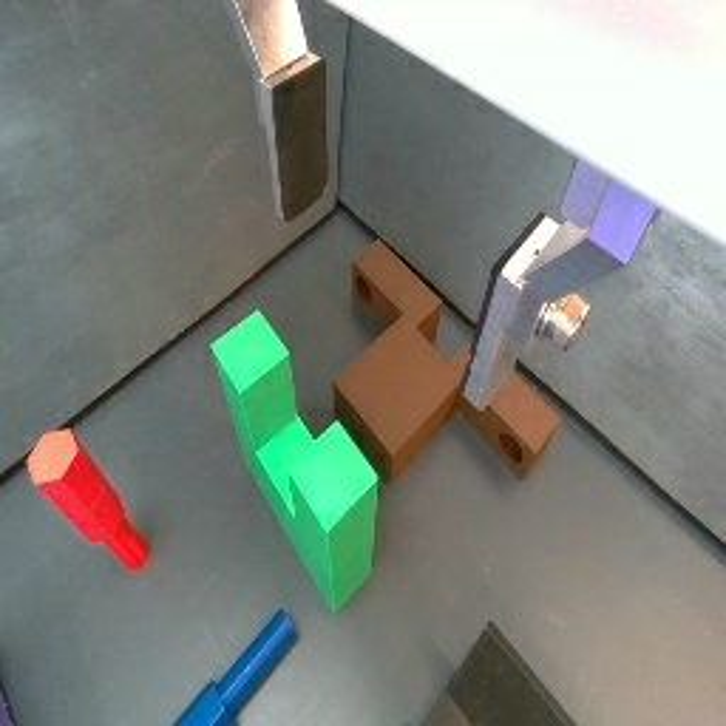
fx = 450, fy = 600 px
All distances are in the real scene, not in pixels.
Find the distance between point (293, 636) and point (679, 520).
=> 25.8 cm
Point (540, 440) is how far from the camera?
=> 28.6 cm
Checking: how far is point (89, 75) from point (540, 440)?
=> 34.4 cm
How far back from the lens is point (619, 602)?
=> 26.9 cm
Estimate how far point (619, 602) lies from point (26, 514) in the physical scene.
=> 38.4 cm
